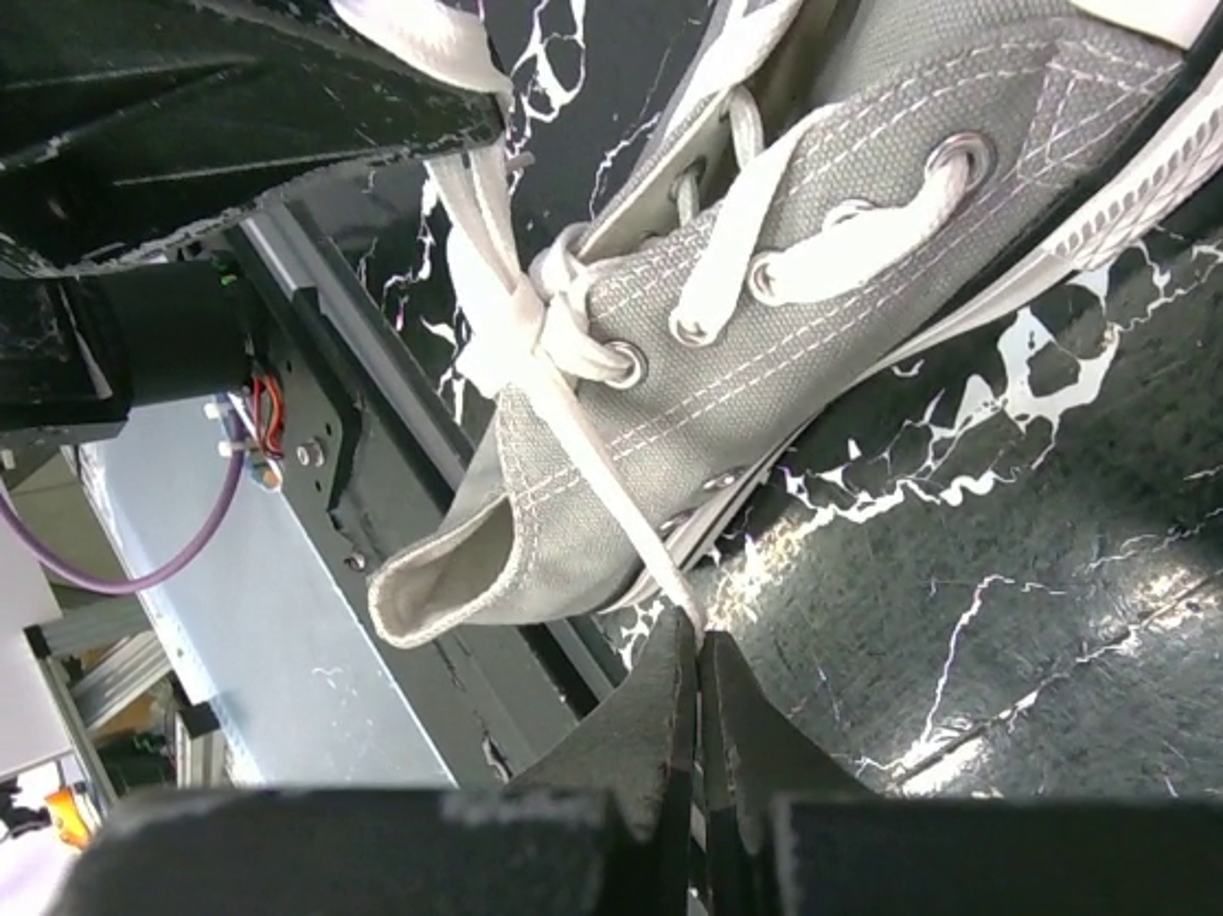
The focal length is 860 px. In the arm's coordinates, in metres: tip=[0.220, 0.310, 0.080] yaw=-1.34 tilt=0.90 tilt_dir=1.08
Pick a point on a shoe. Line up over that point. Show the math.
Shoe: pixel (972, 152)
Where the gripper would land: (913, 545)
Error right in the image ≈ 0.033 m
Error up in the image ≈ 0.078 m
Image right, in the arm's axes = (cos(yaw), sin(yaw)) = (cos(-1.34), sin(-1.34)) = (0.229, -0.973)
Image up, in the arm's axes = (-sin(yaw), cos(yaw)) = (0.973, 0.229)
Move = error right * image right + error up * image up = 0.033 * (0.229, -0.973) + 0.078 * (0.973, 0.229) = (0.083, -0.014) m
New position = tip + move = (0.220, 0.310) + (0.083, -0.014) = (0.303, 0.296) m
Length of the move = sqrt(0.083^2 + (-0.014)^2) = 0.084 m
Lined up already (within 0.02 m)? 0.084 >= 0.02, so no
